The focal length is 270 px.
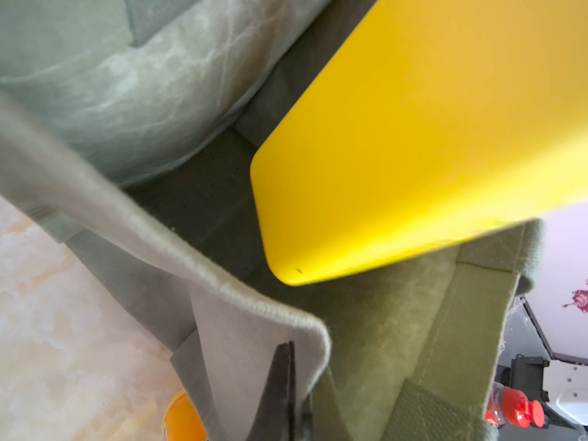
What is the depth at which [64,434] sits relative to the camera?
0.816 ft

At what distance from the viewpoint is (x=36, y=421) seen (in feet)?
0.79

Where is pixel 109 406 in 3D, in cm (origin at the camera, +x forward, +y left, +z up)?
(26.7, 18.2, -17.1)

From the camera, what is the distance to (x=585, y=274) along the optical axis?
0.62 metres

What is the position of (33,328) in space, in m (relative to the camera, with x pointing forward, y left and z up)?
(0.250, 0.242, -0.094)

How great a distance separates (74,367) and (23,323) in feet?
0.19

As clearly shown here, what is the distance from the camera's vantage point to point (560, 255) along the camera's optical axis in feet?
2.08

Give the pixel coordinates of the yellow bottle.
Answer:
[445, 125]

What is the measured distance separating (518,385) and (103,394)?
58.5 centimetres

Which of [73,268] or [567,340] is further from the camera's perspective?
[567,340]

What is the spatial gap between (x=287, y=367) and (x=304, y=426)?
1.6 cm

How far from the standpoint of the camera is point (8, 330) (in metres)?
0.24

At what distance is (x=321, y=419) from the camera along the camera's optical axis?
6.2 centimetres

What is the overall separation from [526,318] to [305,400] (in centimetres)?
91.6

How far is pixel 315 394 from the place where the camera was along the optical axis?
0.07 meters

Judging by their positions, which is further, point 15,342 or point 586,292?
point 586,292

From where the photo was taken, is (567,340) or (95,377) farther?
(567,340)

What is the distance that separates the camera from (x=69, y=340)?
0.26 m
